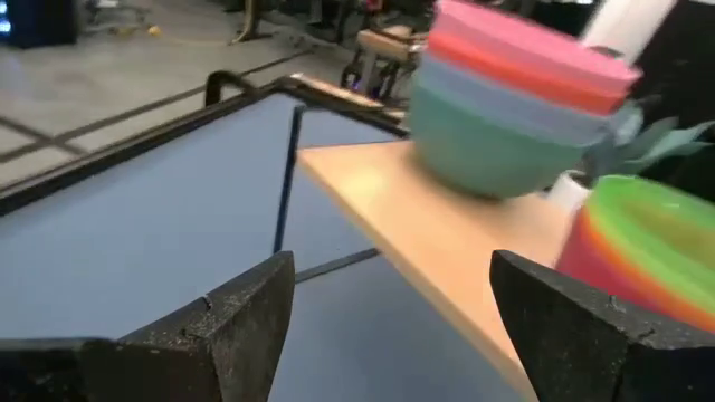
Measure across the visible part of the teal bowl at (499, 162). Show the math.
Real span ≈ 11.9 cm
Opposite edges: (407, 122), (555, 178)
Span in pixels = √((555 - 407)² + (178 - 122)²) = 158 px
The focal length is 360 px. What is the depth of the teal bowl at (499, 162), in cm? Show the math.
Distance from the camera = focal length · real span / span in pixels = 360 · 11.9 / 158 = 27.1 cm
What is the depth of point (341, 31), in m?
4.26
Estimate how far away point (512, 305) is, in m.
0.09
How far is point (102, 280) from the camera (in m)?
0.30
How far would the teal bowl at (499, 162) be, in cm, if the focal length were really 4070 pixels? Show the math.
Distance from the camera = focal length · real span / span in pixels = 4070 · 11.9 / 158 = 306.5 cm
